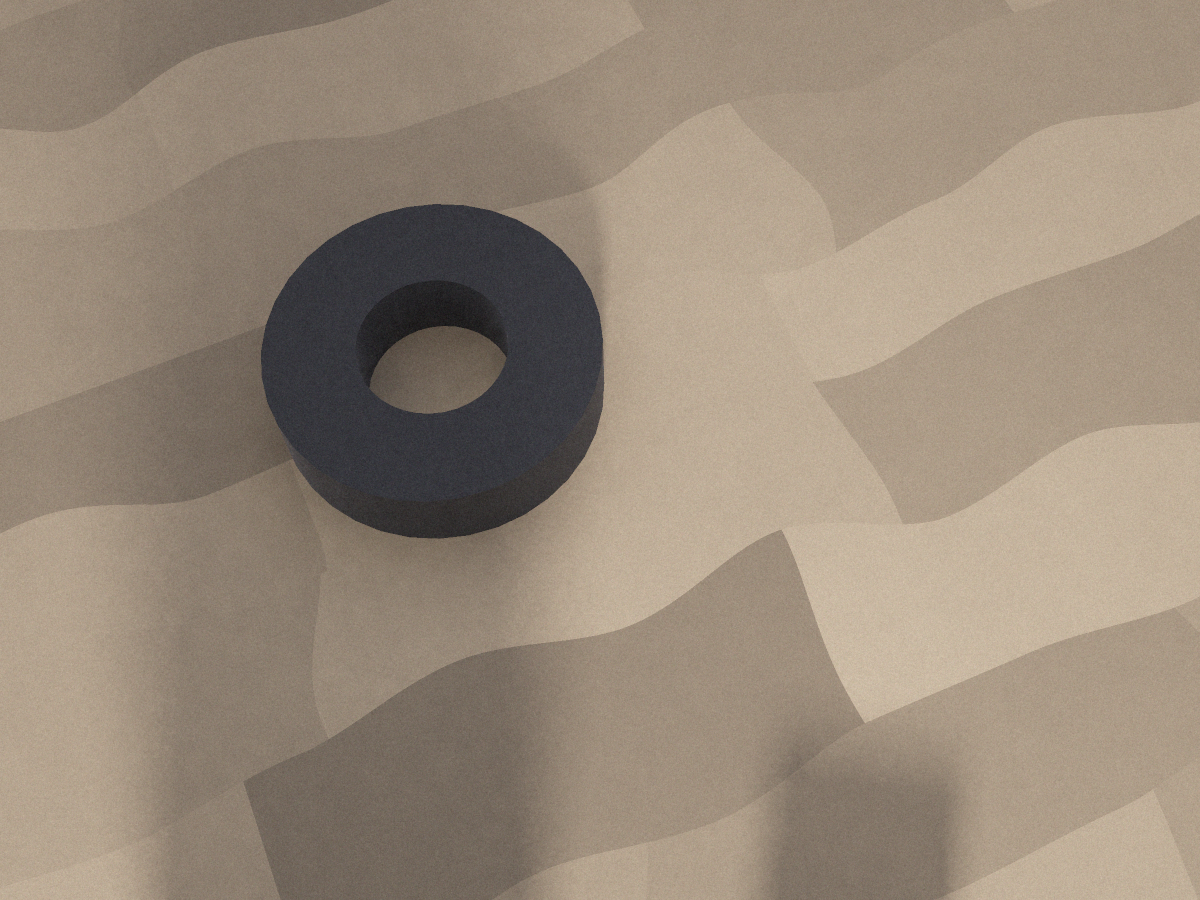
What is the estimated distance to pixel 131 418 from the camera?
0.33m

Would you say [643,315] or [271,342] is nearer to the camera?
[271,342]

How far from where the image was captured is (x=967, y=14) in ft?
1.24

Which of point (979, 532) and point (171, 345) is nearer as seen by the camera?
point (979, 532)

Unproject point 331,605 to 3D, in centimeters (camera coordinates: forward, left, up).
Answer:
(31.4, 5.5, -3.2)

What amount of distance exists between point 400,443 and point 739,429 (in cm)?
7.4

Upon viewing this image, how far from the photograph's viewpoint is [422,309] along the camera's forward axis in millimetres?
335

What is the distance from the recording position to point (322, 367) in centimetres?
31.6

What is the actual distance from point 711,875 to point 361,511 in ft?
0.33

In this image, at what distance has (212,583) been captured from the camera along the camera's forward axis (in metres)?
0.32

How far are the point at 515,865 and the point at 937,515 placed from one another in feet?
0.37

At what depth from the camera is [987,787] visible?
0.29m

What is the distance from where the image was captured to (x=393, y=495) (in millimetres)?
303

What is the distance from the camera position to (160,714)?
304 millimetres

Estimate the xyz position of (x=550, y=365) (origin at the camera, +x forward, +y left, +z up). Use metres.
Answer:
(0.316, 0.010, 0.017)

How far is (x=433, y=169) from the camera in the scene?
0.36m

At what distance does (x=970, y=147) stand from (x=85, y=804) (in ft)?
0.80

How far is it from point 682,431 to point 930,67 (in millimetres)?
117

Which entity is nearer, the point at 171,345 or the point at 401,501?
the point at 401,501

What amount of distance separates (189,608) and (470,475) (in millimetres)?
65

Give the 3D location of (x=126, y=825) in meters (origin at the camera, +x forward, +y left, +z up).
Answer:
(0.294, 0.091, -0.072)
